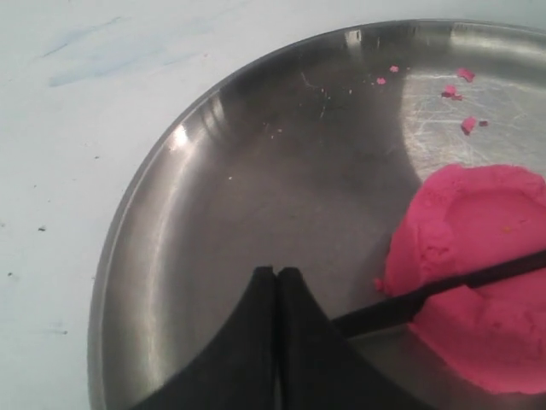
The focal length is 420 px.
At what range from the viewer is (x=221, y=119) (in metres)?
0.20

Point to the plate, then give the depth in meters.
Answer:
(256, 170), 0.193 meters

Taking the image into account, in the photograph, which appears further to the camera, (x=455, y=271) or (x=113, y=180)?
(x=113, y=180)

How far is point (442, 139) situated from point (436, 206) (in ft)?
0.23

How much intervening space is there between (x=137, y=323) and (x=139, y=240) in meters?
0.03

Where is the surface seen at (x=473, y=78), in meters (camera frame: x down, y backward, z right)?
(-0.054, -0.212, 0.101)

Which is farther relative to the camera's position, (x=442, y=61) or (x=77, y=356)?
(x=442, y=61)

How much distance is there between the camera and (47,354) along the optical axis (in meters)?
0.15

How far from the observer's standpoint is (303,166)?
0.19 meters

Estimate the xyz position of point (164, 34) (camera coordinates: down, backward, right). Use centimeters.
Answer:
(-10.1, -28.3, -7.2)

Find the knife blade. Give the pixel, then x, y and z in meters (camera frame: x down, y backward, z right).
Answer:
[426, 295], at (0.031, -0.119, 0.043)

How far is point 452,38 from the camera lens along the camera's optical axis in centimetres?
21.8

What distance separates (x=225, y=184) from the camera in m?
0.19

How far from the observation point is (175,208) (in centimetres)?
17.4

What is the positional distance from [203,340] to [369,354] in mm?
56

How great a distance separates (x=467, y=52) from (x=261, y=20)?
0.13 meters

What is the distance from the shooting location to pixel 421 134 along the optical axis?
195 mm

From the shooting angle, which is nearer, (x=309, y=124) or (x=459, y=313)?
(x=459, y=313)

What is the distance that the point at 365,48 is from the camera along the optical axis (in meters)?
0.22
